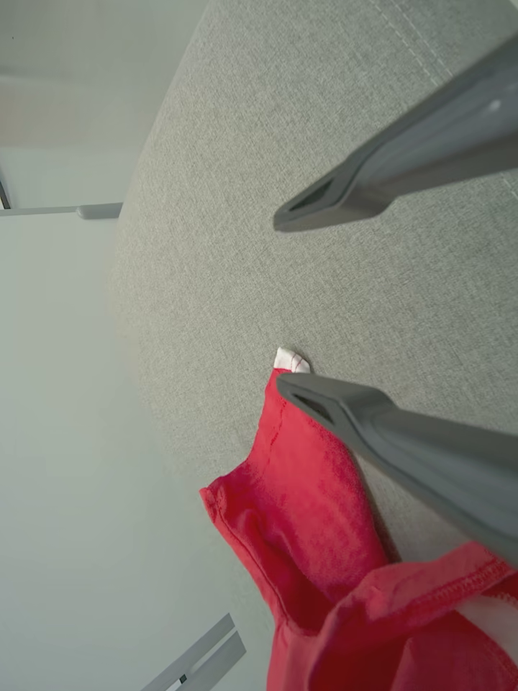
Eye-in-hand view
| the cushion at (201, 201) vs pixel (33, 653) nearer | the cushion at (201, 201) |
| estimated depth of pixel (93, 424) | 72.5 centimeters |
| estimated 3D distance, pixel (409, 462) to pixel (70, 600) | 75.9 centimeters |
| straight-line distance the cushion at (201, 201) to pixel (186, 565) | 71.5 centimeters |
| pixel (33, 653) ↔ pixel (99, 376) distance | 46.5 centimeters |
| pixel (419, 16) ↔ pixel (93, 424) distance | 77.2 centimeters |
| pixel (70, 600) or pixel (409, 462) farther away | pixel (70, 600) |
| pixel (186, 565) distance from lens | 72.2 centimeters |
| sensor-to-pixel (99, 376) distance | 76.3 centimeters |
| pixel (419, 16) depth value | 15.0 centimeters |
